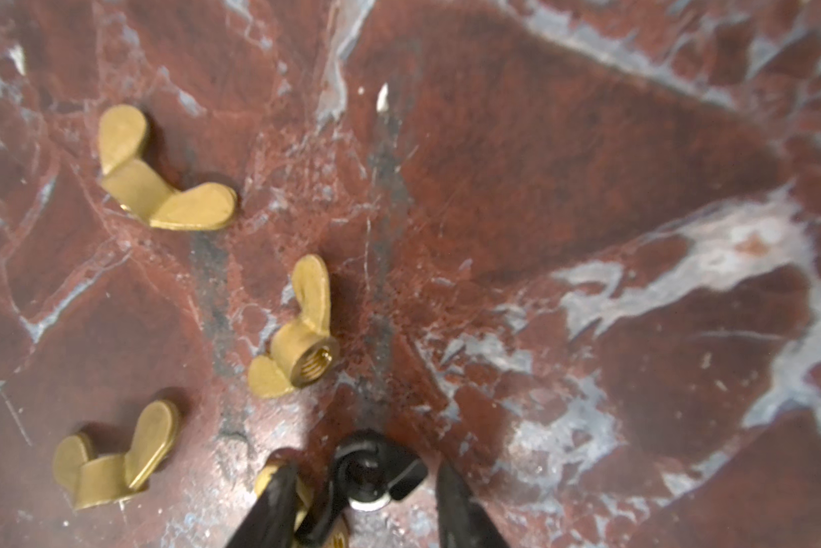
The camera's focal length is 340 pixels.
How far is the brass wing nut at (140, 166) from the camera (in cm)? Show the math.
Actual span ≈ 3.7 cm
Edge pixels: (99, 131), (214, 229)
Span in the image = √((214 - 99)² + (229 - 131)²) = 151 px
Depth = focal length × actual span / span in the image = 340 × 3.7 / 151 = 8.3 cm
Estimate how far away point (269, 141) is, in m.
0.088
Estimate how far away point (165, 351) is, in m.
0.104
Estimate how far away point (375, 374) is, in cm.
9.5
